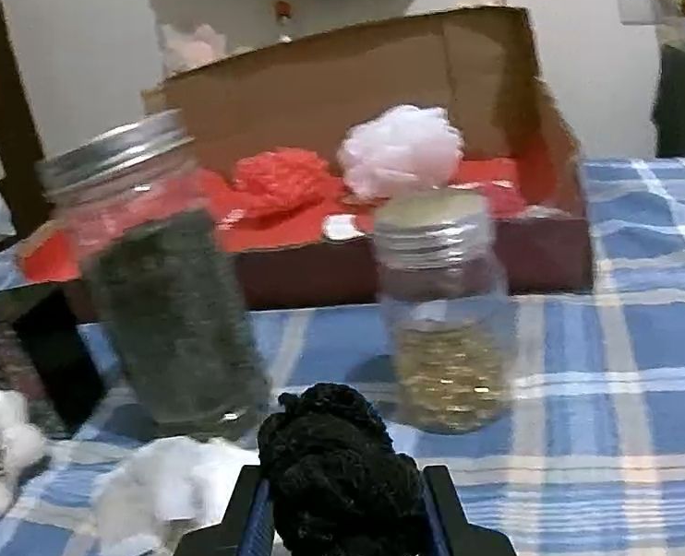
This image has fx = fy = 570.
1. Which is nearer to us in this shot, the spot at pixel column 90, row 196 or the spot at pixel column 637, row 325?
[a] the spot at pixel column 90, row 196
[b] the spot at pixel column 637, row 325
[a]
2. Give me the depth of the spot at pixel column 5, row 505.
[a] 10 cm
[b] 2 cm
[c] 20 cm
[d] 5 cm
[c]
3. camera to the spot at pixel column 194, row 300 distance pls
[a] 14 cm
[b] 10 cm
[c] 20 cm
[d] 7 cm
[c]
4. How far does the camera sit from the spot at pixel column 352, row 219?
[a] 71 cm
[b] 206 cm
[c] 42 cm
[d] 121 cm
[c]
5. Is the distance from the camera to the spot at pixel column 165, row 518 greater than the distance to the spot at pixel column 541, row 423?
[a] Yes
[b] No
[b]
6. How distant is the spot at pixel column 637, row 325 from the spot at pixel column 5, row 505?
[a] 49 cm
[b] 10 cm
[c] 29 cm
[d] 17 cm
[c]
